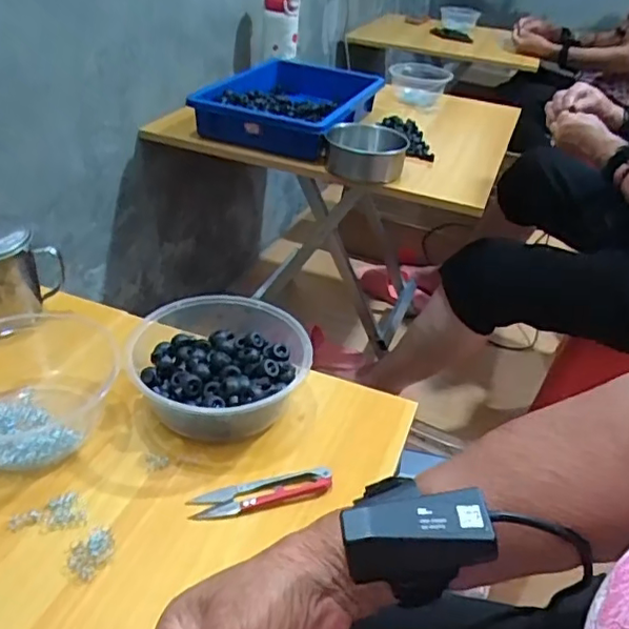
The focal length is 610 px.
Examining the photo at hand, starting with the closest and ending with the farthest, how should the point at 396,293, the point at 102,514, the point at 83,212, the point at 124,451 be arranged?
the point at 102,514, the point at 124,451, the point at 83,212, the point at 396,293

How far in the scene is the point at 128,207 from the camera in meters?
1.079

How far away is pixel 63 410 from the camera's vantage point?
48.9 cm

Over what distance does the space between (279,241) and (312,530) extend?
1450mm

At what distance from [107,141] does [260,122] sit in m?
0.239

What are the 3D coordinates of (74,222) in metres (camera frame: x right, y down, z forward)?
(-0.380, -0.146, 0.962)

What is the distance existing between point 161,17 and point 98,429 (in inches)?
32.09

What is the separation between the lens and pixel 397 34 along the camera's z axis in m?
1.758

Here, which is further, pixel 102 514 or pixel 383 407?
pixel 383 407

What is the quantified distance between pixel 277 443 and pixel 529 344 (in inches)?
44.16

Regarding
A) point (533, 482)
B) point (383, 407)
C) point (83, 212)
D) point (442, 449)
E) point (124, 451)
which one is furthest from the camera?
point (83, 212)

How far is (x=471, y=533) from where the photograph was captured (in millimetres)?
276

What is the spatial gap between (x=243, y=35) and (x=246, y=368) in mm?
961

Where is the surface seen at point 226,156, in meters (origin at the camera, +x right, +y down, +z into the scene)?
(-0.146, -0.262, 1.008)

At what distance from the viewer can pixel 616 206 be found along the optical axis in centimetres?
115.7

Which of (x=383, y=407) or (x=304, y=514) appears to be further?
(x=383, y=407)

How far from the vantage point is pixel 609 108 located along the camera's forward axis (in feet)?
3.603

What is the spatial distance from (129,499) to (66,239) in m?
0.651

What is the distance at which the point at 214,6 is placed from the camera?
1.116 m

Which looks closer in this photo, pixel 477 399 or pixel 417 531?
pixel 417 531

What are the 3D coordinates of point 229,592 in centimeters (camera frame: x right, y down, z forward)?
(-4.3, 14.0, 30.6)

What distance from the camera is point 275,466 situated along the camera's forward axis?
46.1 cm

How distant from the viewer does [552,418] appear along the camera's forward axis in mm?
329
